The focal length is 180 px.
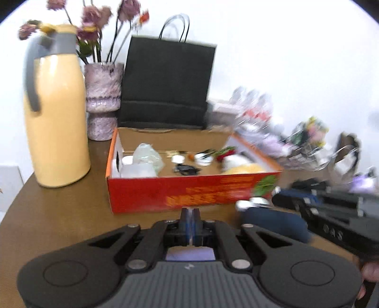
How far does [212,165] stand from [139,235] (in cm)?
36.8

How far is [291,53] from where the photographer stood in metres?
0.544

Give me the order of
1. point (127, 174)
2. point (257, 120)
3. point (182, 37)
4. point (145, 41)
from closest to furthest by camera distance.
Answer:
point (127, 174), point (145, 41), point (182, 37), point (257, 120)

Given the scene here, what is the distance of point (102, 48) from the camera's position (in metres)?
0.355

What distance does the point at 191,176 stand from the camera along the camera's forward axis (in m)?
0.257

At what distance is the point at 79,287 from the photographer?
0.041 m

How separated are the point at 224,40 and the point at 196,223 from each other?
0.635 m

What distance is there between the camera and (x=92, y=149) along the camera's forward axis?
0.427m

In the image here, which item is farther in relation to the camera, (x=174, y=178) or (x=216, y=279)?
(x=174, y=178)

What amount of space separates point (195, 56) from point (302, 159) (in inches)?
22.20

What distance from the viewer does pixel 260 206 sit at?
283 millimetres

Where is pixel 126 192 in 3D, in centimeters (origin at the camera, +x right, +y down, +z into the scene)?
(-9.1, 3.0, 23.7)

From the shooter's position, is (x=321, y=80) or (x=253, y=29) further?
(x=321, y=80)

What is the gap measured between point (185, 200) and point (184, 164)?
0.162 m

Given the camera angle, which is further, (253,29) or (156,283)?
(253,29)

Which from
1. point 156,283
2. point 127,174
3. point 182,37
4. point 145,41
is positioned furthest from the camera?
point 182,37

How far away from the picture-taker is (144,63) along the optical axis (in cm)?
40.4

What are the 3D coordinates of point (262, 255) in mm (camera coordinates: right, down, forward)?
(31, 37, 66)

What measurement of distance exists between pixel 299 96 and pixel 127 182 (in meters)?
0.836

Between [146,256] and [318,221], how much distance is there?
0.129 meters

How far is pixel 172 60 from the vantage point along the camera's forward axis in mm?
416

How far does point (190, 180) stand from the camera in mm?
260

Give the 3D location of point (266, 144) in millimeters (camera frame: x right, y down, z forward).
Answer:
(267, -95, 571)
